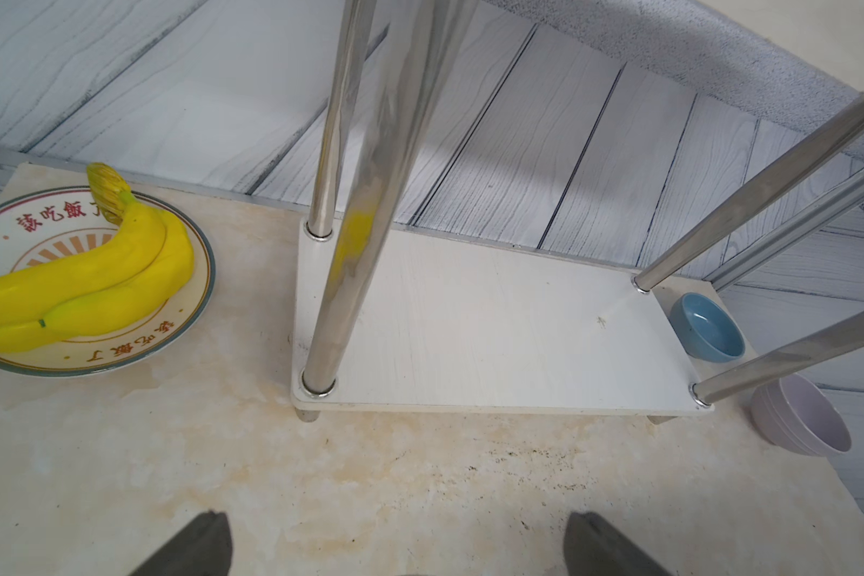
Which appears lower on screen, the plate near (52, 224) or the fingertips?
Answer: the fingertips
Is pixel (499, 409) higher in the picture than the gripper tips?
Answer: yes
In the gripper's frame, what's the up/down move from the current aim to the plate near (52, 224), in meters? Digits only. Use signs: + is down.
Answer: -0.008
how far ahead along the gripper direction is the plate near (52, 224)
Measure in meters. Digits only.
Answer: 0.279
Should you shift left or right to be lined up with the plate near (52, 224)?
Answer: left
